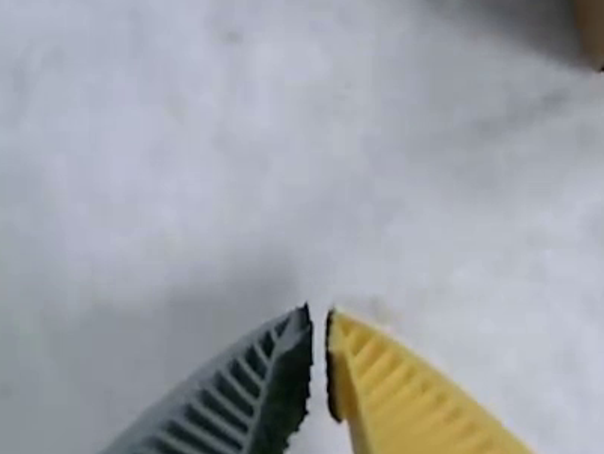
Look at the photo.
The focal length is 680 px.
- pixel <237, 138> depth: 16.8cm.
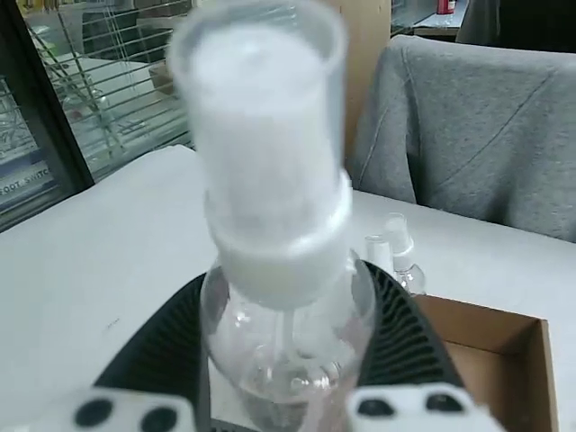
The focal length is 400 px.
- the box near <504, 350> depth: 32.6cm.
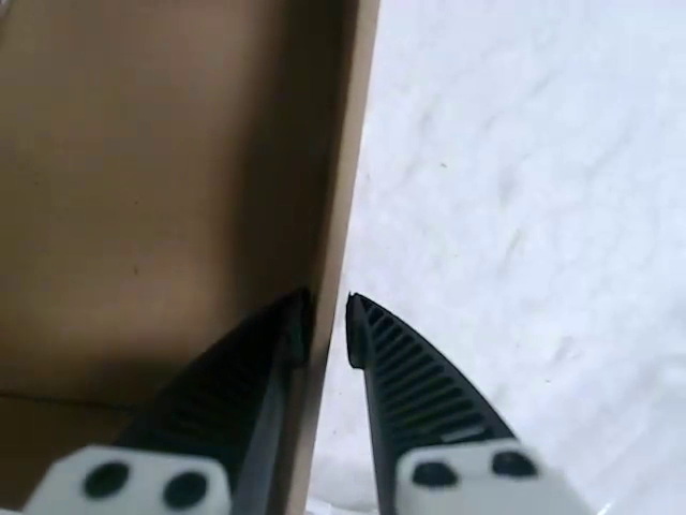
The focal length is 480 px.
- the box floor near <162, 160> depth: 16.4cm.
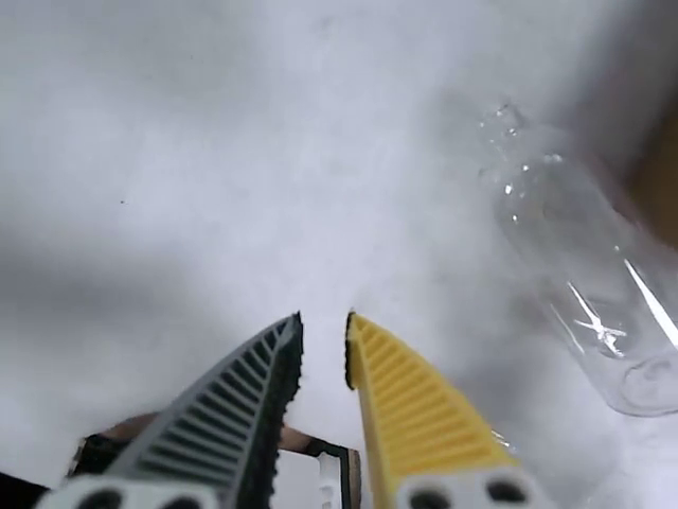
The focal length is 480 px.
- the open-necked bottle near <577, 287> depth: 19.9cm.
